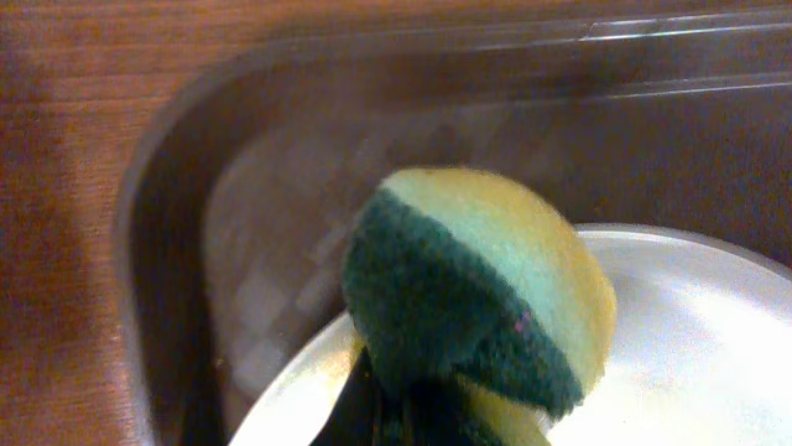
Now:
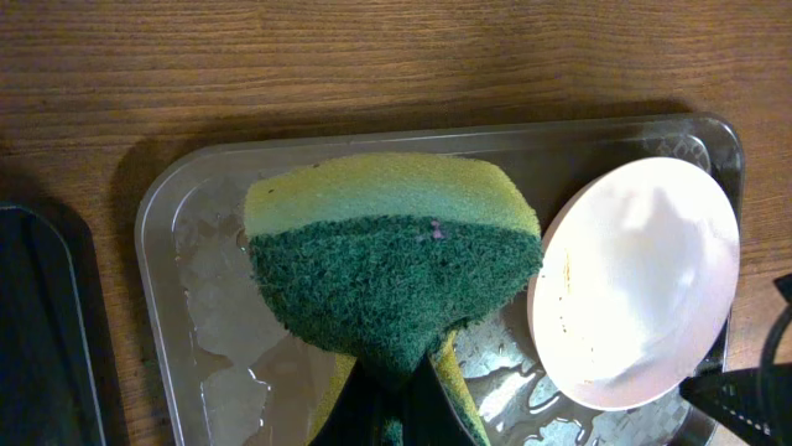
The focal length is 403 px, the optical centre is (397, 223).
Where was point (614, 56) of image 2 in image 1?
out of view
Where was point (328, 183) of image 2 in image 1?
moved
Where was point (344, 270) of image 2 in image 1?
moved
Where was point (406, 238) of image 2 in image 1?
moved
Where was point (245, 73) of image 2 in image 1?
out of view
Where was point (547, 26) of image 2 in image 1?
out of view
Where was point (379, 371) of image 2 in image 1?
on the gripper
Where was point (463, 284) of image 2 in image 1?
moved
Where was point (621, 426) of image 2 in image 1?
out of view
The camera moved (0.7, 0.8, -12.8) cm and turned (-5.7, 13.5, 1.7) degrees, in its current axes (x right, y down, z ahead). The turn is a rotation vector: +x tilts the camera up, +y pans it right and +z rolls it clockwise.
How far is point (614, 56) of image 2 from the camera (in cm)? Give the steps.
In image 1: out of view, so can't triangulate
Depth by eye ≈ 27.7 cm
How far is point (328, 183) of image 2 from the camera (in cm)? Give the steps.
In image 1: it moved, so can't triangulate
Depth by eye ≈ 7.5 cm
